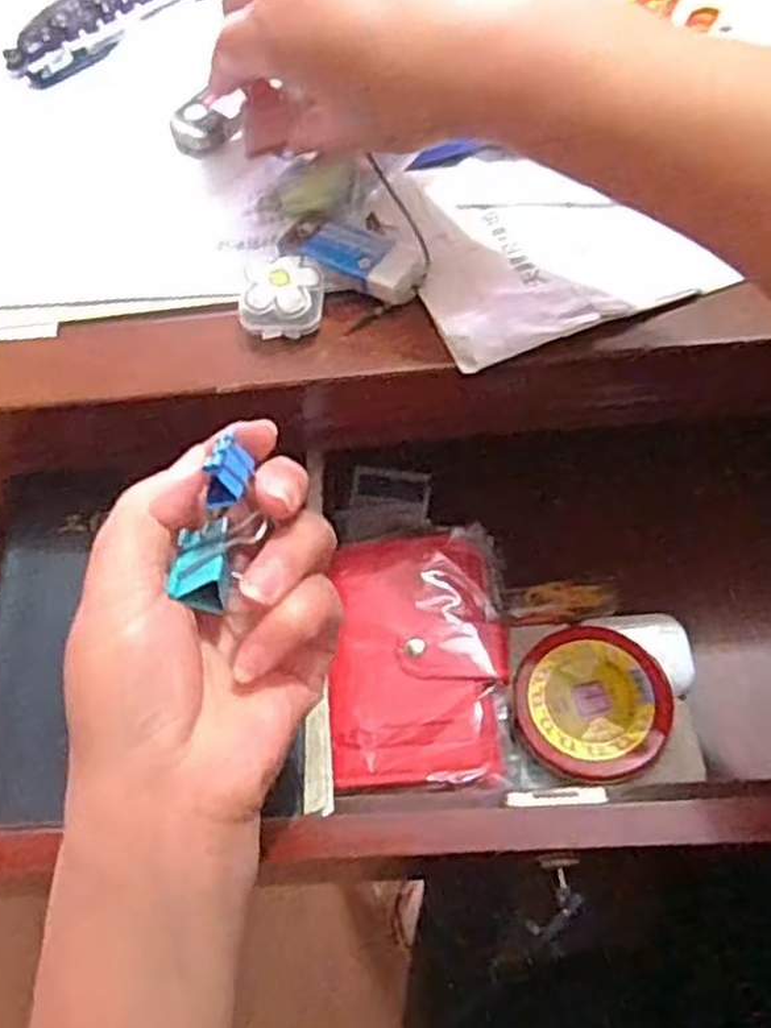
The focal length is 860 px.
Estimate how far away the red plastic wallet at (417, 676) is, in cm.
39.4
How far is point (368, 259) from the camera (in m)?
0.359
